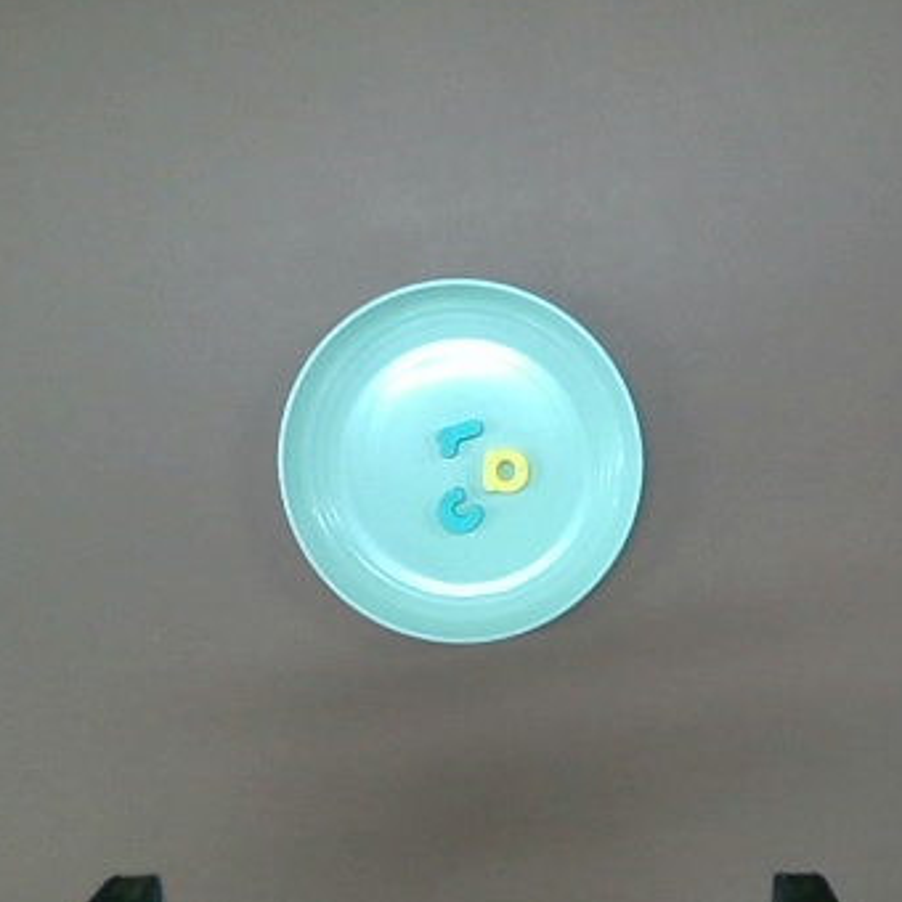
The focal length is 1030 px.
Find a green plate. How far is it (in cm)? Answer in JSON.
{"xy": [460, 428], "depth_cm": 57.1}
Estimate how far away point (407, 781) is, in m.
0.601
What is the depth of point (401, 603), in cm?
57.2
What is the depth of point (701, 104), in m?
0.564
